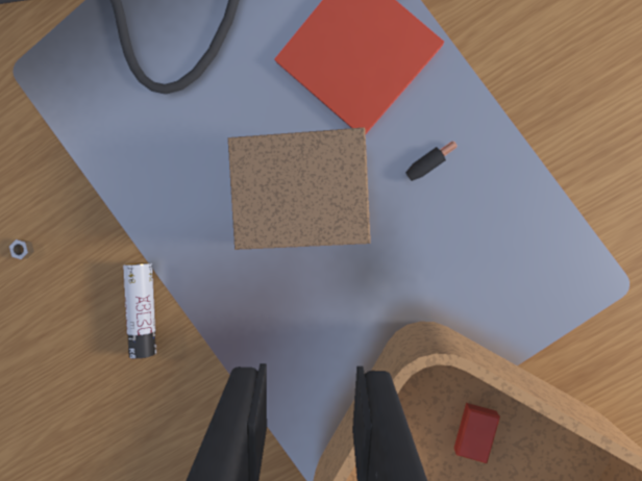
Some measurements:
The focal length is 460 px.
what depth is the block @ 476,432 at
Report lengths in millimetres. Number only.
296
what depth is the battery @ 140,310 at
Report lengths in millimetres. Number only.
314
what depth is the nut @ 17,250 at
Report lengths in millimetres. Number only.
337
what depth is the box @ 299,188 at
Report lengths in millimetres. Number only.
251
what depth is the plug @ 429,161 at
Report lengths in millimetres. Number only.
294
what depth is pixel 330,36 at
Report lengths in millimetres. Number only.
300
